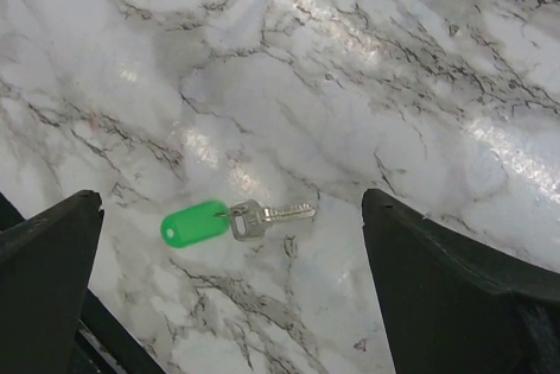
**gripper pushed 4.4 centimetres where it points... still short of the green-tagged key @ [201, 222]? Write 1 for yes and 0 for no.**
1

